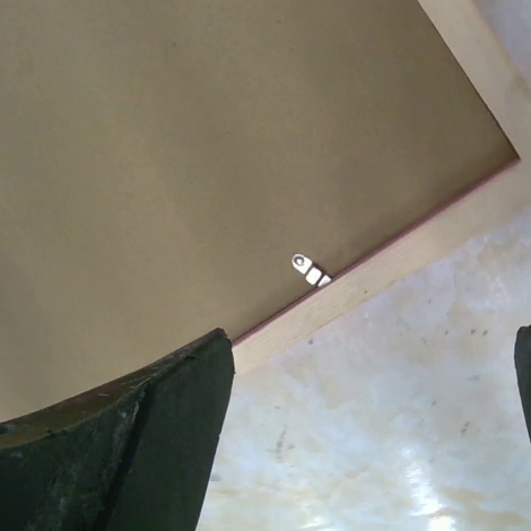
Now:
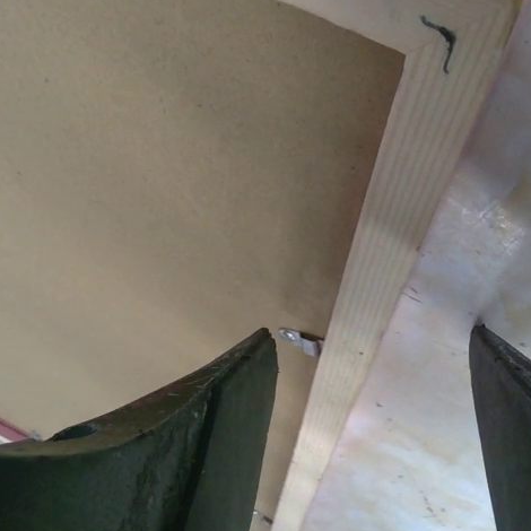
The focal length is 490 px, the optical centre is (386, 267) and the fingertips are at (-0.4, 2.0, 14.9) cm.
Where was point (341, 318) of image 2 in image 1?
[361, 271]
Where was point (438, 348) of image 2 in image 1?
[390, 316]
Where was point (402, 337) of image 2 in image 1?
[373, 299]
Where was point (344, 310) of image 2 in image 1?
[367, 268]
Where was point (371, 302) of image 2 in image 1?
[384, 271]
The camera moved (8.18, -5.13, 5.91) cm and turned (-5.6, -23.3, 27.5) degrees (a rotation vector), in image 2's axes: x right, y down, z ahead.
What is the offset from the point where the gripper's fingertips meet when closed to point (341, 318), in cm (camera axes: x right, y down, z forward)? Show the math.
In image 1: (361, 271)
Lens distortion: small
With the camera's turn undone = (361, 271) rotated by (5.6, 23.3, -27.5) degrees = (553, 185)
Disparity in x = 553 - 341 = 212 px
Pixels from centre = 553 - 386 = 167 px
Depth = (focal length * move right - pixels from centre * move ahead) / disparity = (490 * 8.18 - 167 * 5.91) / 212 = (4008.2 - 986.97) / 212 = 3021.23 / 212 = 14.3 cm
Right of the camera = (x - centre x) * depth / focal length = (341 - 386) * 14.3 / 490 = -1.3 cm
Down from the camera = (y - centre y) * depth / focal length = (318 - 267) * 14.3 / 490 = 1.5 cm
Offset = (right, down, depth) - fingertips = (-1.3, 1.5, 14.3) - (-0.4, 2.0, 14.9) = (-0.9, -0.5, -0.6) cm
Would closing now pinch that exact spot? yes
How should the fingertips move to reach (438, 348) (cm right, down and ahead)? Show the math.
In image 1: (390, 316)
Lens distortion: small
With the camera's turn undone = (390, 316) rotated by (5.6, 23.3, -27.5) degrees = (607, 213)
Disparity in x = 607 - 438 = 169 px
Pixels from centre = 607 - 386 = 221 px
Depth = (focal length * move right - pixels from centre * move ahead) / disparity = (490 * 8.18 - 221 * 5.91) / 169 = (4008.2 - 1306.11) / 169 = 2702.09 / 169 = 16.0 cm
Right of the camera = (x - centre x) * depth / focal length = (438 - 386) * 16.0 / 490 = 1.7 cm
Down from the camera = (y - centre y) * depth / focal length = (348 - 267) * 16.0 / 490 = 2.6 cm
Offset = (right, down, depth) - fingertips = (1.7, 2.6, 16.0) - (-0.4, 2.0, 14.9) = (2.1, 0.6, 1.1) cm
Would closing now pinch that exact spot? maybe
